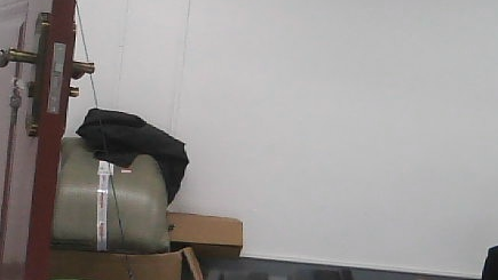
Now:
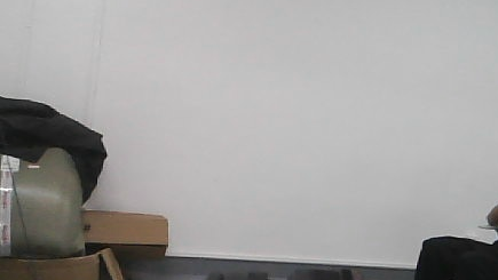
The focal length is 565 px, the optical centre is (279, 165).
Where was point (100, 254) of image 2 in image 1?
[182, 252]
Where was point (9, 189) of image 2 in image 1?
[105, 191]
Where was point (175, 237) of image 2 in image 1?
[249, 239]
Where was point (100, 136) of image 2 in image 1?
[182, 144]
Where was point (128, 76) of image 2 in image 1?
[211, 91]
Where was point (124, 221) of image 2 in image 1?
[205, 223]
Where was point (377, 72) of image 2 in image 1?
[445, 85]
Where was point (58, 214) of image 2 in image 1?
[147, 214]
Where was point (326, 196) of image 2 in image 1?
[393, 204]
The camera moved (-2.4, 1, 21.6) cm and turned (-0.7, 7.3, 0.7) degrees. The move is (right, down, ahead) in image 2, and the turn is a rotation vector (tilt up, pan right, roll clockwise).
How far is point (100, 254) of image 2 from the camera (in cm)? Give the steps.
Match in image 1: (182, 252)
Lens distortion: small
Without the rotation = (182, 252) rotated by (0.7, -7.3, -0.7) degrees = (107, 249)
Shift in x = 107 - 100 = 7 px, too small to triangulate
Depth by eye ~ 267.6 cm
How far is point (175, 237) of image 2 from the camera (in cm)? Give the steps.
Match in image 1: (249, 239)
Lens distortion: small
Without the rotation = (249, 239) rotated by (0.7, -7.3, -0.7) degrees = (177, 234)
Shift in y = 234 - 237 = -3 px, too small to triangulate
Depth by eye ~ 329.1 cm
